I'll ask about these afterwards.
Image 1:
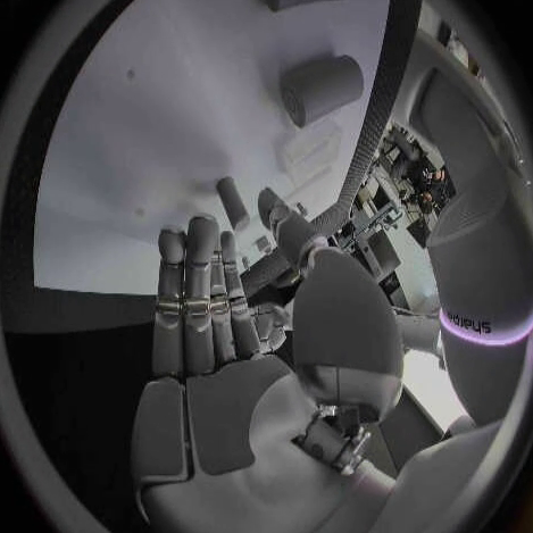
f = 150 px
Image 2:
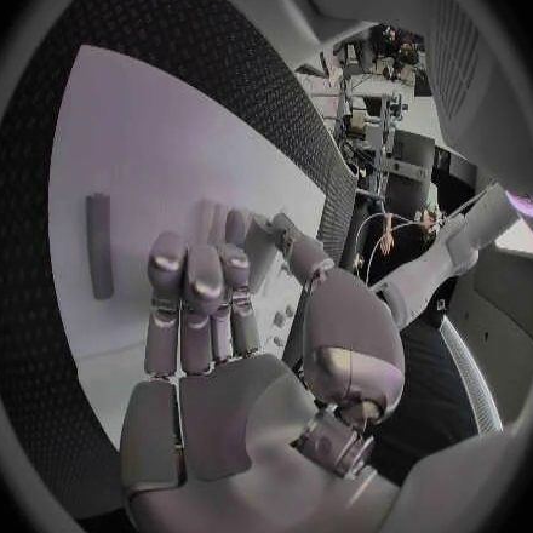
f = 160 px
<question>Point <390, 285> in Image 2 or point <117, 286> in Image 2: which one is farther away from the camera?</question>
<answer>point <390, 285> in Image 2</answer>
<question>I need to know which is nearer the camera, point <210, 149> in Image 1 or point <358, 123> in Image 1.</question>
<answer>point <210, 149> in Image 1</answer>
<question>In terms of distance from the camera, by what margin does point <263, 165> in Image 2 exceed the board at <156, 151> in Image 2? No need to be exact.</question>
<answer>roughly 8cm</answer>
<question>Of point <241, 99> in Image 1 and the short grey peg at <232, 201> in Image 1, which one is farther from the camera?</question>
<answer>the short grey peg at <232, 201> in Image 1</answer>
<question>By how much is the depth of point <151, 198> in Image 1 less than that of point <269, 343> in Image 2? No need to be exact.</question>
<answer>22cm</answer>
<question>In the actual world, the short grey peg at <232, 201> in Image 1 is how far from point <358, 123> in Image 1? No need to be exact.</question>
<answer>roughly 19cm</answer>
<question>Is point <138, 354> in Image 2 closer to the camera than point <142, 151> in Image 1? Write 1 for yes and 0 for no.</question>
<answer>0</answer>
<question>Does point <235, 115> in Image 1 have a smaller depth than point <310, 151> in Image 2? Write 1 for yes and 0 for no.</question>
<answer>1</answer>
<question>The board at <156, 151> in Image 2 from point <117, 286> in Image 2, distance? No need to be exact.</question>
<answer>roughly 8cm</answer>
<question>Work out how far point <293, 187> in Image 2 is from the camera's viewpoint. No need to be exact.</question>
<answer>roughly 22cm</answer>
